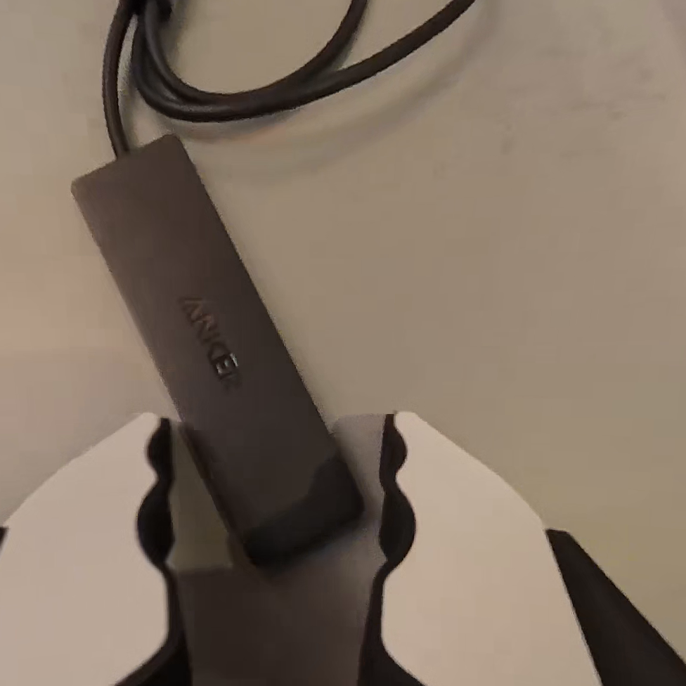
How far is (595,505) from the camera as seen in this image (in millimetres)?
146

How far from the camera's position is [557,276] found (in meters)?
0.162

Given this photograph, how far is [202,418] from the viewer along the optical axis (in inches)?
5.25

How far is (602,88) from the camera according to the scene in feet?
0.583

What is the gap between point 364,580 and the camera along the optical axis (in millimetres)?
135

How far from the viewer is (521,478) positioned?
146mm

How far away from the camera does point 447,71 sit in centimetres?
17.6

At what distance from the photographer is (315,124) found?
0.169 meters

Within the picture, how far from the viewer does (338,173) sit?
0.166 m

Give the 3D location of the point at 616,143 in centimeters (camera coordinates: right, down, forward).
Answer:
(7.0, -4.9, 17.4)
